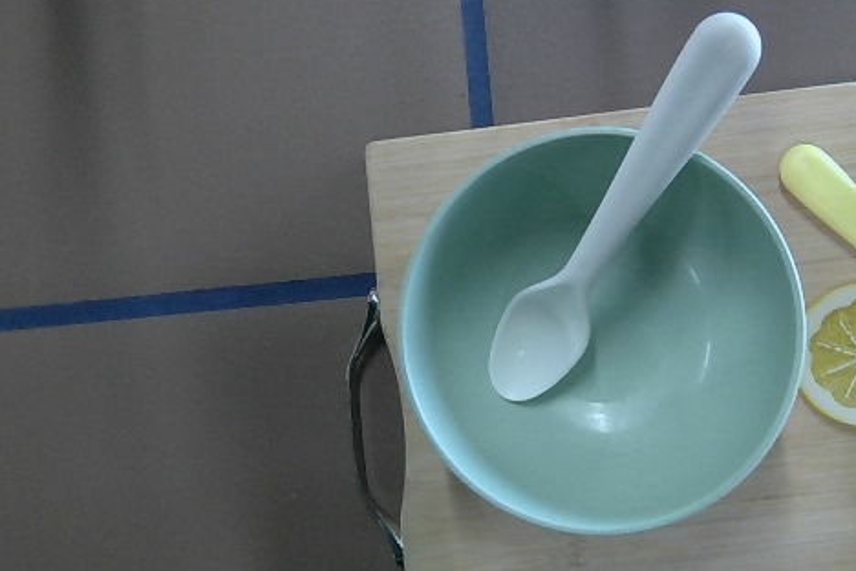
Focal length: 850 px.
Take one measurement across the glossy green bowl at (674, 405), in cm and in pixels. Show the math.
Physical size ≈ 13.5 cm
Opposite edges: (602, 129), (602, 533)
Size in pixels = 533 - 129 = 404 px
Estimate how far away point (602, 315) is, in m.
0.332
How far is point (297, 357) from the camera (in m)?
0.371
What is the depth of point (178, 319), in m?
0.375
